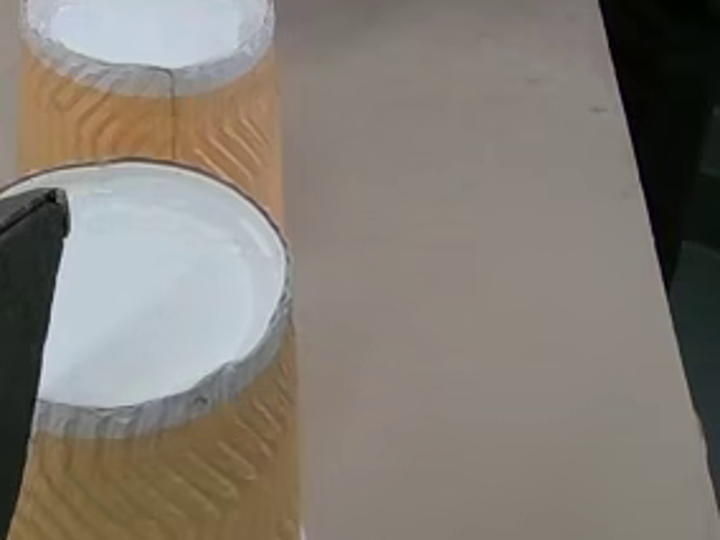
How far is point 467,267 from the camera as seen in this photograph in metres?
0.284

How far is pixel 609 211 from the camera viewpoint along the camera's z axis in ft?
1.010

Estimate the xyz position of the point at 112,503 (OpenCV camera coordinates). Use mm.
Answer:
(-34, 32, 138)

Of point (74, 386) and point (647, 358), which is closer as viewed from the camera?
point (74, 386)

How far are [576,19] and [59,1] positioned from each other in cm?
24.9

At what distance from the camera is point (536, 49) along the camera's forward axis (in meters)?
0.373

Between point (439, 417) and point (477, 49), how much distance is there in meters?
0.172

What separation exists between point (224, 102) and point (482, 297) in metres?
0.106

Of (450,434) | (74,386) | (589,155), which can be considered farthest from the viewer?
(589,155)

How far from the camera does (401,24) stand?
37.7 cm

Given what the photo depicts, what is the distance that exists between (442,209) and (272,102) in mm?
96

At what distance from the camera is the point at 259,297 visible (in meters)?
0.145

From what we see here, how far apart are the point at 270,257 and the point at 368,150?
171 mm

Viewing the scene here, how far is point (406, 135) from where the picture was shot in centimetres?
32.5

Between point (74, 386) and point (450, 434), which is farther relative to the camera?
point (450, 434)

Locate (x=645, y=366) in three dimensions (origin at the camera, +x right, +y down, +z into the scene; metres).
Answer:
(0.073, 0.024, 0.263)

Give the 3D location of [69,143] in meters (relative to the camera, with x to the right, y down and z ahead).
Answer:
(-0.057, -0.025, 0.195)

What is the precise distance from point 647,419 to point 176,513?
14.4 centimetres

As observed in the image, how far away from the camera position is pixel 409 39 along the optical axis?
37.0 centimetres

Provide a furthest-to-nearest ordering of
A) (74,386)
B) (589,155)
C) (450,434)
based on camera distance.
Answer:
1. (589,155)
2. (450,434)
3. (74,386)

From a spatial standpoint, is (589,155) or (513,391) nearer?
(513,391)

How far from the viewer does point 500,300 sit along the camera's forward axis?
10.86 inches

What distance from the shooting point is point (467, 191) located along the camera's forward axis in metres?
0.308
